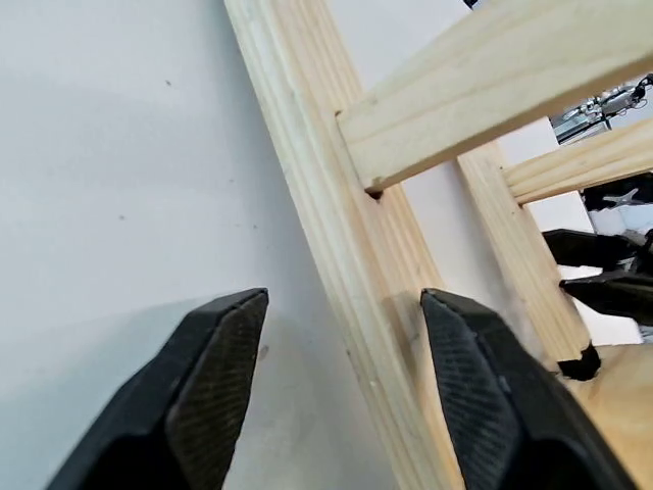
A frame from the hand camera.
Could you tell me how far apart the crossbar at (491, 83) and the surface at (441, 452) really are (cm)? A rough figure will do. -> 9 cm
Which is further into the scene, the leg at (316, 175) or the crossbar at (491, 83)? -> the leg
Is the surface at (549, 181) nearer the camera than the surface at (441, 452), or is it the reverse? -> the surface at (441, 452)
